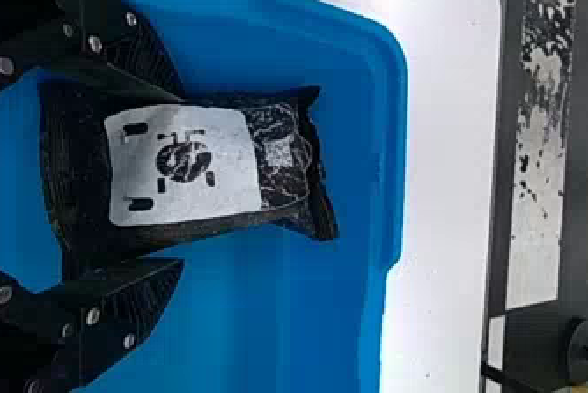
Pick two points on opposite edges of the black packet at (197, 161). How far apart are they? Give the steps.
True size ≈ 12.5 cm
Endpoints: (44, 181), (318, 146)
Size in pixels = √((318 - 44)² + (181 - 146)²) = 276 px
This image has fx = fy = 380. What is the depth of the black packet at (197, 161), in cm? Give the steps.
Depth = focal length × true size / size in pixels = 380 × 12.5 / 276 = 17.2 cm
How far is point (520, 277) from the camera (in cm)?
166.4
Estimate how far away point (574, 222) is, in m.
1.872
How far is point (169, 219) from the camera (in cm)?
16.8
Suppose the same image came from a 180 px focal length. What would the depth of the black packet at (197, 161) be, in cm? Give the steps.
Depth = focal length × true size / size in pixels = 180 × 12.5 / 276 = 8.2 cm
